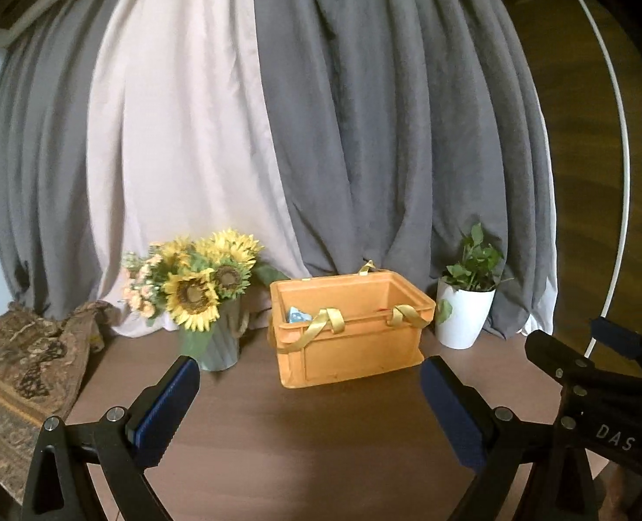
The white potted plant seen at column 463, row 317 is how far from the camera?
0.514 m
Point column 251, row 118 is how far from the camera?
0.530 m
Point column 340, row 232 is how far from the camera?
0.592 m
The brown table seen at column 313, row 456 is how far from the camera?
0.313 m
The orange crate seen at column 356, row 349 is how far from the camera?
0.457 m
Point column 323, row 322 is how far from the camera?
0.410 m
